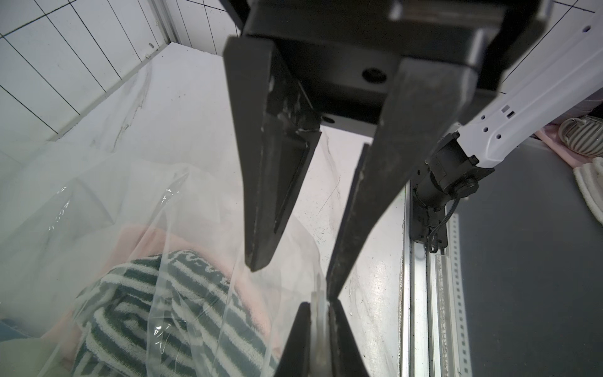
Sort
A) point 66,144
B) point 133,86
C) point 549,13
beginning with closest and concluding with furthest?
1. point 549,13
2. point 66,144
3. point 133,86

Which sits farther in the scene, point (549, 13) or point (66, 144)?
point (66, 144)

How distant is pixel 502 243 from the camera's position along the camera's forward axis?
41.8cm

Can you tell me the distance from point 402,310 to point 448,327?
7.7 centimetres

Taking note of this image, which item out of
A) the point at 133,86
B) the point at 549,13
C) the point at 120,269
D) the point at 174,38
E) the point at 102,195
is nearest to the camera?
the point at 549,13

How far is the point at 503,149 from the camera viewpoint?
28.6 centimetres

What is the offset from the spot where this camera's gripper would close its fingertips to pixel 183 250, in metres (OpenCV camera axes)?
(-0.193, 0.038, 0.227)

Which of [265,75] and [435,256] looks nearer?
[265,75]

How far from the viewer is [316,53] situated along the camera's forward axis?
6.7 cm

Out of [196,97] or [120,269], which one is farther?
[196,97]

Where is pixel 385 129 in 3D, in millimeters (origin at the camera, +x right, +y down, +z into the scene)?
(22, -16, 61)

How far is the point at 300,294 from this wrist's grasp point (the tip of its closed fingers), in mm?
247

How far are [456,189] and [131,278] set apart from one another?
49.8 cm

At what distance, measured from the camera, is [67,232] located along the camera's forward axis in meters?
0.326

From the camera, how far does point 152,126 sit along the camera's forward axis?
1.462 ft

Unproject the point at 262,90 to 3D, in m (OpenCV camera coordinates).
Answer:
(-0.015, -0.030, 0.069)

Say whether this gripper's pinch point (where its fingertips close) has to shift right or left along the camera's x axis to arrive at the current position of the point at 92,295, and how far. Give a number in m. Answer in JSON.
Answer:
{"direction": "left", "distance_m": 0.286}

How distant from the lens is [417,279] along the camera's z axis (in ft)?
1.205

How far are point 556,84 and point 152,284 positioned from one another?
0.544 metres

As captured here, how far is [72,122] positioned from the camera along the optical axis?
0.429 m

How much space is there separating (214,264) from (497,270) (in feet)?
1.628

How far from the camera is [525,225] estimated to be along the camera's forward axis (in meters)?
0.440

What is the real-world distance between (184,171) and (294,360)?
415 millimetres

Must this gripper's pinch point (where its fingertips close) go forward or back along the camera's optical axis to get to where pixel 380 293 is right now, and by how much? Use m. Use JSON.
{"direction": "forward", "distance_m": 0.253}

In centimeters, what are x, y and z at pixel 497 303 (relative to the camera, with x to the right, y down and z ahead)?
(32.4, 18.4, 36.3)

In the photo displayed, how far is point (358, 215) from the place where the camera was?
0.070 metres

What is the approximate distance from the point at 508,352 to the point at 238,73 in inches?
19.88
